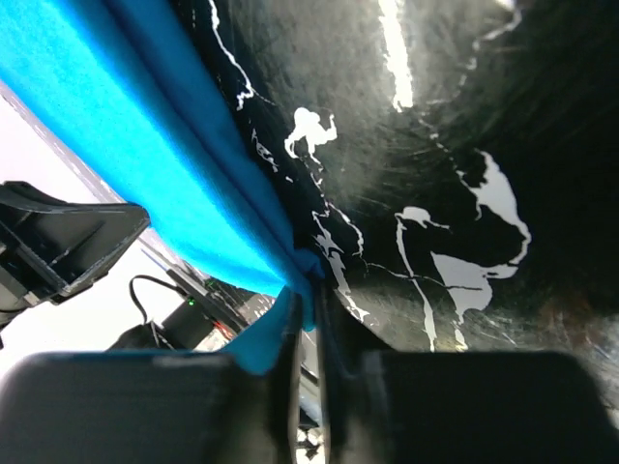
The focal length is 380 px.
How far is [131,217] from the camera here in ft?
0.91

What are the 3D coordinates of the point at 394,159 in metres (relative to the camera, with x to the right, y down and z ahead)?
(0.015, -0.015, 0.072)

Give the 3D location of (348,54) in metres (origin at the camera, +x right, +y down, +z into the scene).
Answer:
(0.006, -0.030, 0.062)

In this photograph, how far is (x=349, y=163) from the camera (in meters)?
0.08

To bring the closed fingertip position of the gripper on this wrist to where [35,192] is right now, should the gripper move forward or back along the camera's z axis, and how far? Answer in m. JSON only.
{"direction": "forward", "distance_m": 0.151}

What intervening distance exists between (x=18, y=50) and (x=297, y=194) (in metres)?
0.15

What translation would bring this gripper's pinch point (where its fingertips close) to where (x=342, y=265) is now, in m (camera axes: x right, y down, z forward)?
(0.011, -0.010, -0.024)

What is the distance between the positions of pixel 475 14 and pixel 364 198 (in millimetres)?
48

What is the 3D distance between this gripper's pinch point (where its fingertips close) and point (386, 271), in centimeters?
4.9

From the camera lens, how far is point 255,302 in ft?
0.96

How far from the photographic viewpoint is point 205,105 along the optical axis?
0.10 metres

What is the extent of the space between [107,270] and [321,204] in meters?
0.27

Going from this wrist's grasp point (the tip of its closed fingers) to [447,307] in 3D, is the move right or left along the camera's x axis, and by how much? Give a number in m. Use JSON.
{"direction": "right", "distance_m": 0.036}

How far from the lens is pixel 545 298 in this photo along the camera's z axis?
7.0 cm

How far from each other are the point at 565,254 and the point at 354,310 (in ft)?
0.31

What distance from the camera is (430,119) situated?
0.197ft

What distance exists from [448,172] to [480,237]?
15 mm

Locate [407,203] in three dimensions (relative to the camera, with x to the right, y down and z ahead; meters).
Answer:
(0.020, -0.007, 0.079)

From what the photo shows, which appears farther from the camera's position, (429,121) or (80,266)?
(80,266)

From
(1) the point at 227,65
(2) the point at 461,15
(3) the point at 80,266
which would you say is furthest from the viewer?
(3) the point at 80,266

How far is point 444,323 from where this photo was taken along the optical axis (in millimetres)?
105

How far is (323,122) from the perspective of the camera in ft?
0.26

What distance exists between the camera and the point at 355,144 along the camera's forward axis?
77mm

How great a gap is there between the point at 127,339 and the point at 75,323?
343 mm

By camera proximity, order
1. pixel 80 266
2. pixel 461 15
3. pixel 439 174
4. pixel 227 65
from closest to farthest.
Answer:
pixel 461 15 < pixel 439 174 < pixel 227 65 < pixel 80 266

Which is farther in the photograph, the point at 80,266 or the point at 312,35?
the point at 80,266

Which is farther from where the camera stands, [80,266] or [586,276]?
[80,266]
